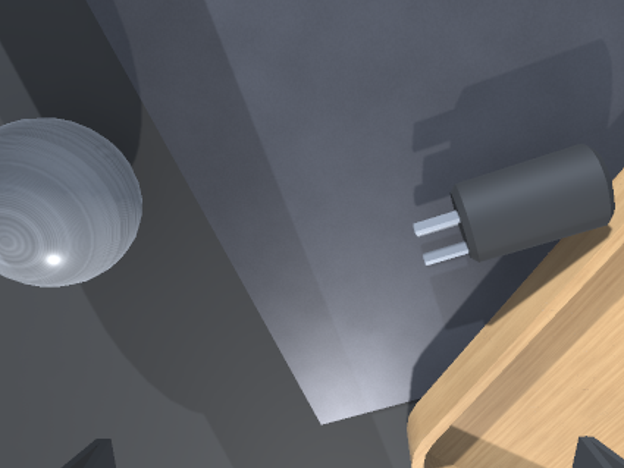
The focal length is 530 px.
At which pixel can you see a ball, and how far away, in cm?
(46, 201), 15.2 cm

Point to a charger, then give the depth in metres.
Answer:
[526,206], 0.168 metres

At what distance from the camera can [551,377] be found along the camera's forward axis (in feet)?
0.747

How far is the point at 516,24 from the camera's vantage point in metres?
0.168

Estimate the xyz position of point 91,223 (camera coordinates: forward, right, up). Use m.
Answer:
(0.160, -0.066, 0.003)

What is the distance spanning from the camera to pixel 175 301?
0.226 metres

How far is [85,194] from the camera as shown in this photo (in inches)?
6.21

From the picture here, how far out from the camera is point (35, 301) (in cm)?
23.0

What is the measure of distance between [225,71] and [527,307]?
141mm

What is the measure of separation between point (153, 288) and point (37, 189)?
0.266 ft

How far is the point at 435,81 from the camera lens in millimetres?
178

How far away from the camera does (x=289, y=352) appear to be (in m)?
0.233

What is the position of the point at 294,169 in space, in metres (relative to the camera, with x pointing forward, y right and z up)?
(0.195, -0.006, 0.024)

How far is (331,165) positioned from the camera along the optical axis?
0.193 meters
